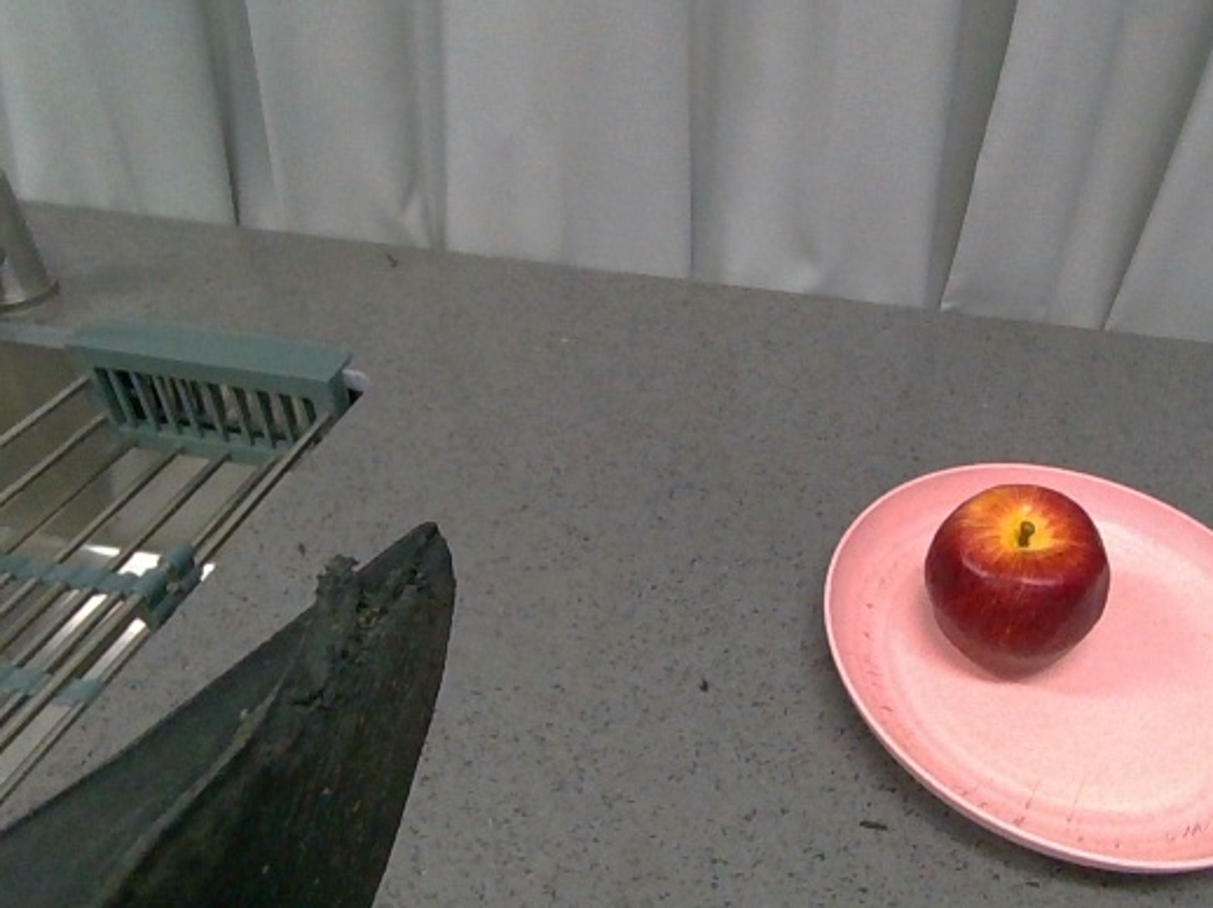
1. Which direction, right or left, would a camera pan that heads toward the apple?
right
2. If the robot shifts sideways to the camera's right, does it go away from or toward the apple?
toward
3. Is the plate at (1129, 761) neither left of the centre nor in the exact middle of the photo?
yes
